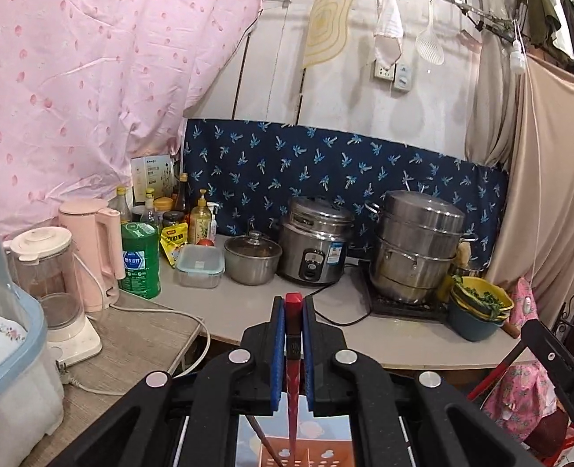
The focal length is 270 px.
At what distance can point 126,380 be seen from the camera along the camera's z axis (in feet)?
1.21

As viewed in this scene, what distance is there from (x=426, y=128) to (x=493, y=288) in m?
0.75

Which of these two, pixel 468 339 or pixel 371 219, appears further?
pixel 371 219

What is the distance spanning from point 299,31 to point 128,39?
2.485 ft

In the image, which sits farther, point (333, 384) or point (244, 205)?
point (244, 205)

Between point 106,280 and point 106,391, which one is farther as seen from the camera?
point 106,280

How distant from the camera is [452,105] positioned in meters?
1.00

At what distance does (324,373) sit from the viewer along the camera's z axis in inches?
2.66

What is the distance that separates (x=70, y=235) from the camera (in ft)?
1.28

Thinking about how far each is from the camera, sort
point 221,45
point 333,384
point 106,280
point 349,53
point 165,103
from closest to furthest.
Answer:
point 333,384
point 106,280
point 165,103
point 221,45
point 349,53

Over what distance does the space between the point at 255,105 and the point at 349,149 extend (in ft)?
1.51

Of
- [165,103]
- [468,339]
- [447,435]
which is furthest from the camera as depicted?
[165,103]

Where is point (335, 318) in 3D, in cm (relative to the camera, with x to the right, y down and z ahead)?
(13.7, 24.2, 74.1)

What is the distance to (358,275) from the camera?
1.05 metres

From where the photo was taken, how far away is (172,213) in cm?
90.5

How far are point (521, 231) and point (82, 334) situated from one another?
4.924ft

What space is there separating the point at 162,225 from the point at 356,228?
0.76 meters

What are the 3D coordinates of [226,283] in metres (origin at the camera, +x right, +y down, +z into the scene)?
(-0.193, 0.156, 0.832)

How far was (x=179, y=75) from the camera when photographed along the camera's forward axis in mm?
792

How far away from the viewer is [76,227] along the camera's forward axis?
43.6 centimetres

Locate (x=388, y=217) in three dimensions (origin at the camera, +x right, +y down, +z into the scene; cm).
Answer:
(30.5, -4.8, 77.5)

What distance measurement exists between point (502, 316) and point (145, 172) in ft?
4.26

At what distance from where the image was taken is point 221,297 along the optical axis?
0.75 metres
